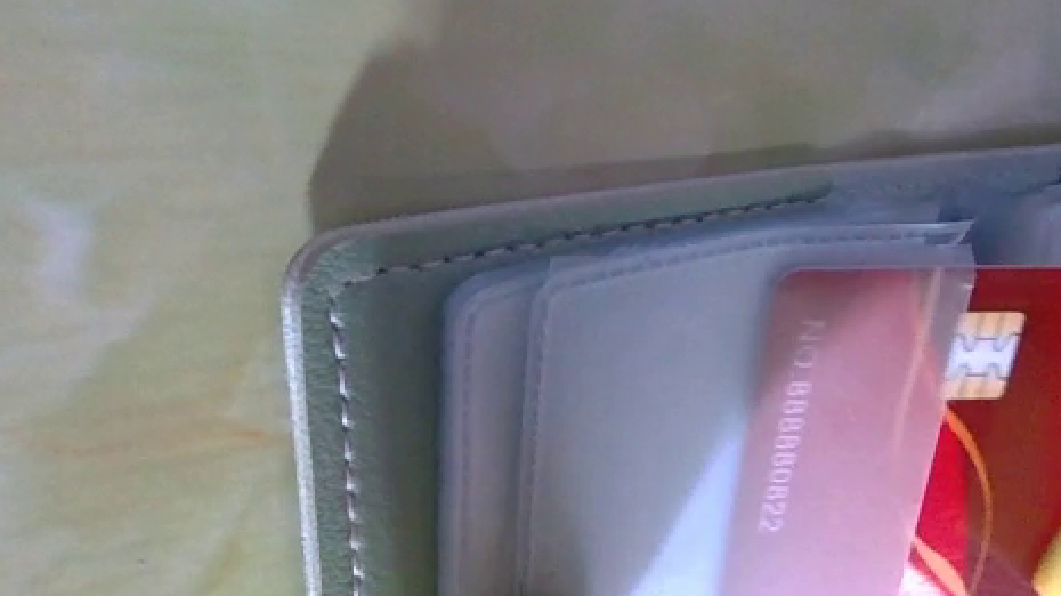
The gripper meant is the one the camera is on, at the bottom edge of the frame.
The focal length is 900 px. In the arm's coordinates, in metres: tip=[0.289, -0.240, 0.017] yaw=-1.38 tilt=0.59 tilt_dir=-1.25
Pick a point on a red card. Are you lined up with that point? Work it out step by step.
Red card: at (1055, 519)
Spot straight below the gripper: (585, 592)
Offset right in the picture ≈ 0.059 m
Offset up in the picture ≈ -0.003 m
Picture right, in the arm's axes = (cos(yaw), sin(yaw)) = (cos(-1.38), sin(-1.38)) = (0.190, -0.982)
Picture up, in the arm's axes = (-sin(yaw), cos(yaw)) = (0.982, 0.190)
Move = offset right · picture right + offset up · picture up = 0.059 · (0.190, -0.982) + (-0.003) · (0.982, 0.190) = (0.008, -0.059) m
New position = tip + move = (0.289, -0.240) + (0.008, -0.059) = (0.297, -0.299) m
Distance to move = √(0.008² + (-0.059)²) = 0.060 m
Lined up (within 0.02 m)? 0.060 ≥ 0.02, so no
